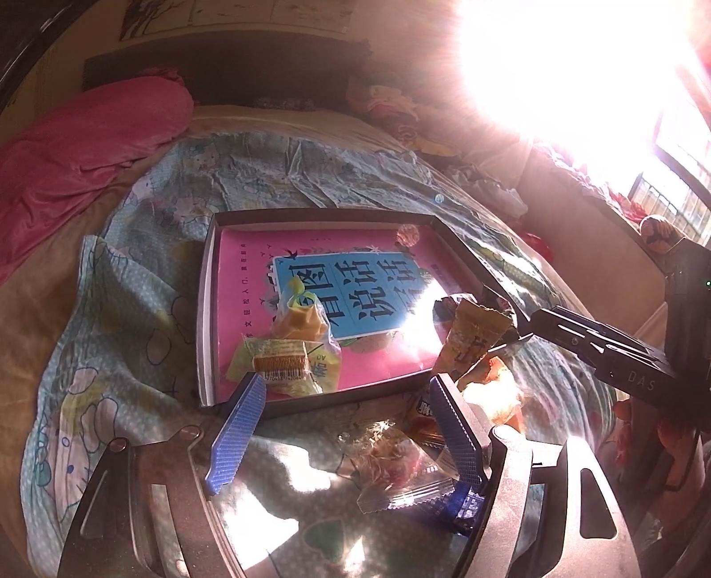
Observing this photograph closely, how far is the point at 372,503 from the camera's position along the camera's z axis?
0.392ft

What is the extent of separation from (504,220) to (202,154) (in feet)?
4.623

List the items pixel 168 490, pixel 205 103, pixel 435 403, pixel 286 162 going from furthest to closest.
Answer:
pixel 205 103 → pixel 286 162 → pixel 435 403 → pixel 168 490

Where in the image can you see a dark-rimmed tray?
(205,311)

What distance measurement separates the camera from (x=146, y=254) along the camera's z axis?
240 mm

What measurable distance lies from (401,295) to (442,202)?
1.258 feet

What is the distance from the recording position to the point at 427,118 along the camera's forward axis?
1412mm

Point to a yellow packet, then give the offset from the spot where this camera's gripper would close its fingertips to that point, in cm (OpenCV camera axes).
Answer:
(473, 340), offset (7.4, -1.3, 2.1)

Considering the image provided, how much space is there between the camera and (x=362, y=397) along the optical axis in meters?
0.178

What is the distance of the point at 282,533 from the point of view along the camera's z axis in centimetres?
11.7

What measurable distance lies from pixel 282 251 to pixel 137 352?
7.22 inches

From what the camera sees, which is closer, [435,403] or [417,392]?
[435,403]

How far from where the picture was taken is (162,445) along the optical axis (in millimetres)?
62

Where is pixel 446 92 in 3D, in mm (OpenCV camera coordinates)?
(642, -1411, 1336)

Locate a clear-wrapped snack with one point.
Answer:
[391, 458]

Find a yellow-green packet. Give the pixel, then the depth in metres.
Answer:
(285, 366), 0.166 metres

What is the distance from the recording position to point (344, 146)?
0.725m

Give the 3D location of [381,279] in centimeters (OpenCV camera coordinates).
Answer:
(3.3, -2.6, 29.0)

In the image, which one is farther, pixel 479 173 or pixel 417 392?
pixel 479 173

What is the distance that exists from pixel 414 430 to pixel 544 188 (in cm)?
186.2

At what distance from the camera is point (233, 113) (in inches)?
40.02
